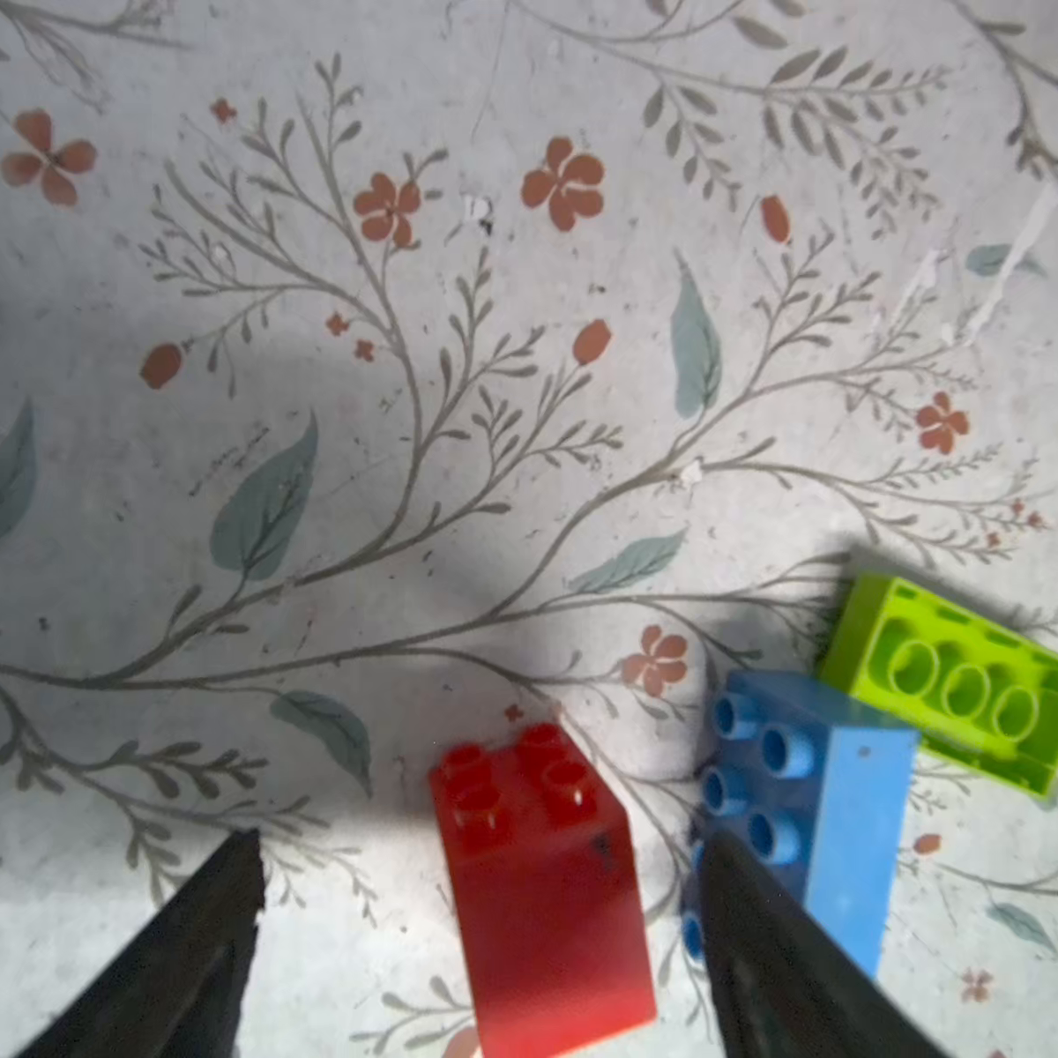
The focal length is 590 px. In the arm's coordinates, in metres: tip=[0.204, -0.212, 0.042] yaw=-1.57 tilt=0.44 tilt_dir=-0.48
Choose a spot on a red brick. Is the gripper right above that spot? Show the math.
Red brick: at (537, 879)
Where the gripper would land: (474, 861)
Gap right in the picture ≈ 0.011 m
Gap up in the picture ≈ -0.004 m
Picture right, in the arm's axes = (cos(yaw), sin(yaw)) = (cos(-1.57), sin(-1.57)) = (0.001, -1.000)
Picture up, in the arm's axes = (-sin(yaw), cos(yaw)) = (1.000, 0.001)
Move = gap right × picture right + gap up × picture up = 0.011 × (0.001, -1.000) + (-0.004) × (1.000, 0.001) = (-0.004, -0.011) m
Target = tip + move = (0.204, -0.212) + (-0.004, -0.011) = (0.200, -0.223) m
Distance to move = √((-0.004)² + (-0.011)²) = 0.012 m
Lined up (within 0.02 m)? 0.012 < 0.02, so yes
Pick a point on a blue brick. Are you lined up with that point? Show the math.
Blue brick: at (820, 826)
Where the gripper would land: (474, 861)
Gap right in the picture ≈ 0.064 m
Gap up in the picture ≈ -0.002 m
Picture right, in the arm's axes = (cos(yaw), sin(yaw)) = (cos(-1.57), sin(-1.57)) = (0.001, -1.000)
Picture up, in the arm's axes = (-sin(yaw), cos(yaw)) = (1.000, 0.001)
Move = gap right × picture right + gap up × picture up = 0.064 × (0.001, -1.000) + (-0.002) × (1.000, 0.001) = (-0.002, -0.064) m
Target = tip + move = (0.204, -0.212) + (-0.002, -0.064) = (0.202, -0.276) m
Distance to move = √((-0.002)² + (-0.064)²) = 0.064 m
Lined up (within 0.02 m)? 0.064 ≥ 0.02, so no
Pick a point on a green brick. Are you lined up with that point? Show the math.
Green brick: at (959, 682)
Where the gripper would land: (474, 861)
Gap right in the picture ≈ 0.121 m
Gap up in the picture ≈ 0.012 m
Picture right, in the arm's axes = (cos(yaw), sin(yaw)) = (cos(-1.57), sin(-1.57)) = (0.001, -1.000)
Picture up, in the arm's axes = (-sin(yaw), cos(yaw)) = (1.000, 0.001)
Move = gap right × picture right + gap up × picture up = 0.121 × (0.001, -1.000) + 0.012 × (1.000, 0.001) = (0.012, -0.121) m
Target = tip + move = (0.204, -0.212) + (0.012, -0.121) = (0.216, -0.333) m
Distance to move = √(0.012² + (-0.121)²) = 0.122 m
Lined up (within 0.02 m)? 0.122 ≥ 0.02, so no
